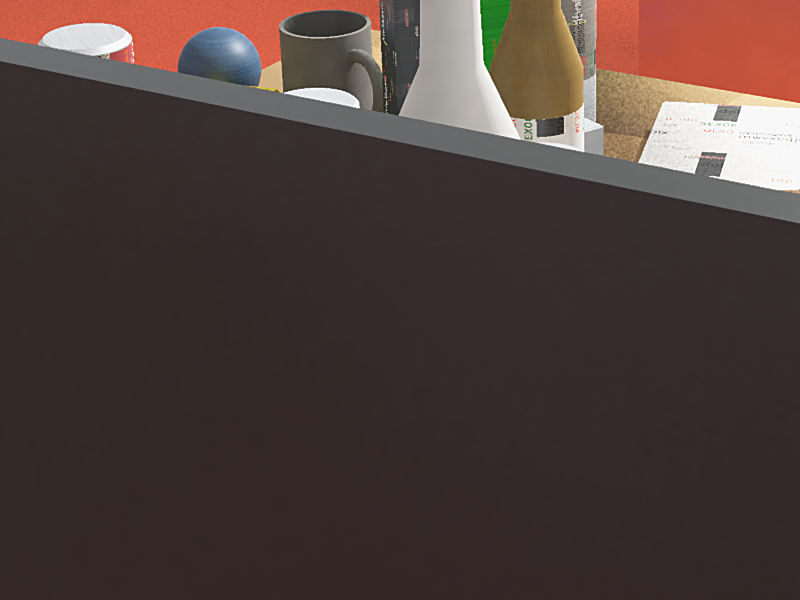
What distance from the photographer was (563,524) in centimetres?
70.6

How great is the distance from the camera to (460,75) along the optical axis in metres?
1.06

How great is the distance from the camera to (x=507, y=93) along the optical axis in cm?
134.3

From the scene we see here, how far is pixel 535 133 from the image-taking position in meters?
1.35

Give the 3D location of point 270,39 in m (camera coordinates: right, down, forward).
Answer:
(-0.235, -0.473, 3.889)

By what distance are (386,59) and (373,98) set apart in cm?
12.3

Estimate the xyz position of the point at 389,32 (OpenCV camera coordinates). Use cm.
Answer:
(-0.7, -18.1, 144.5)

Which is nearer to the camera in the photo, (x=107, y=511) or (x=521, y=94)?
(x=107, y=511)

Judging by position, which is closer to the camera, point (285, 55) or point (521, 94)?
point (521, 94)

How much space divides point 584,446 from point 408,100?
417mm

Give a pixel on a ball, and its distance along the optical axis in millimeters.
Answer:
[221,57], 1669 millimeters

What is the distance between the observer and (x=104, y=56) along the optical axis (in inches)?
58.40

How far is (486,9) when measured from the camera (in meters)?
1.67

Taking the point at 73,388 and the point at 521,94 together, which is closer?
the point at 73,388

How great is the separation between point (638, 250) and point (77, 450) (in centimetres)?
27.9

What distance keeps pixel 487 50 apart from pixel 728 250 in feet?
3.50

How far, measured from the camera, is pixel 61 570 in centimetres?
86.4

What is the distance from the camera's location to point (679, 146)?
1549 mm
